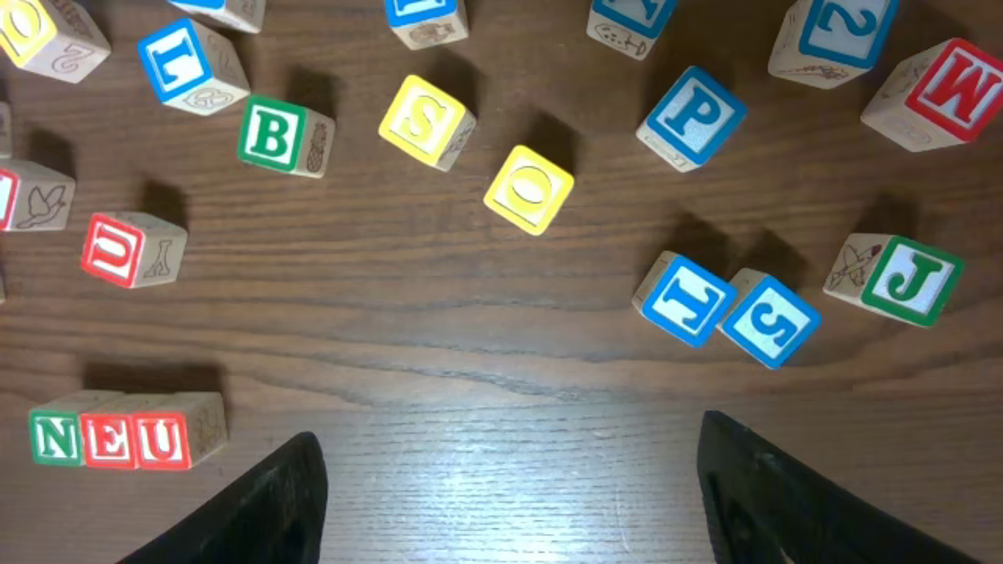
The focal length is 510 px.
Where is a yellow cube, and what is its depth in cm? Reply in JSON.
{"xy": [530, 187], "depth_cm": 21.7}
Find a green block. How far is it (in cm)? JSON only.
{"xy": [917, 273], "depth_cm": 20.0}
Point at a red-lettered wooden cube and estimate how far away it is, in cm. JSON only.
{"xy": [179, 430], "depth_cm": 25.3}
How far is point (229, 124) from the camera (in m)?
0.263
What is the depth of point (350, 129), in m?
0.255
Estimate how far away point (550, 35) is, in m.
0.237
